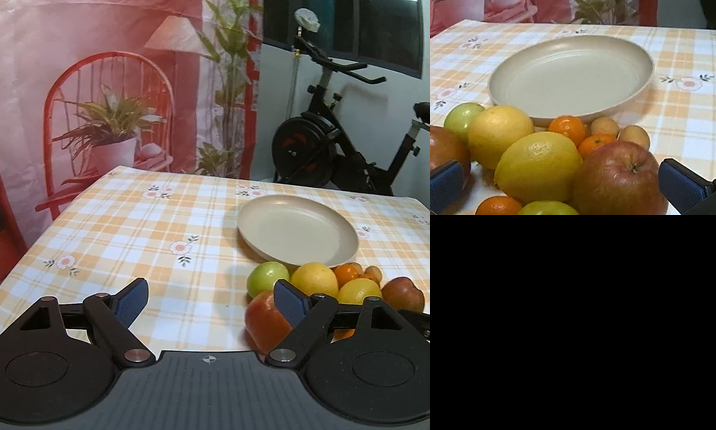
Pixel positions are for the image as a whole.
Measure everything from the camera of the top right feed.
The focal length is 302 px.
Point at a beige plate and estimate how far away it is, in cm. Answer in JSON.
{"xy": [627, 51], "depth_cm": 38.6}
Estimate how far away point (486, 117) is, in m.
0.24
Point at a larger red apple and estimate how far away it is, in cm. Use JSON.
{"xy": [619, 186], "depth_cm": 16.2}
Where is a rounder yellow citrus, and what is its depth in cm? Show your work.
Position in the image: (500, 134)
Endpoints: (470, 154), (519, 109)
Apparent size = √((519 - 470)² + (154 - 109)²) = 67 px
Real size ≈ 5.7 cm
Distance = focal length · real size / apparent size = 302 · 5.7 / 67 = 25.7 cm
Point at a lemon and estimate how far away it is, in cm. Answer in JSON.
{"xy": [538, 166], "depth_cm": 19.9}
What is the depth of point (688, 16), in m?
1.53
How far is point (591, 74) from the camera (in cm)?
37.6
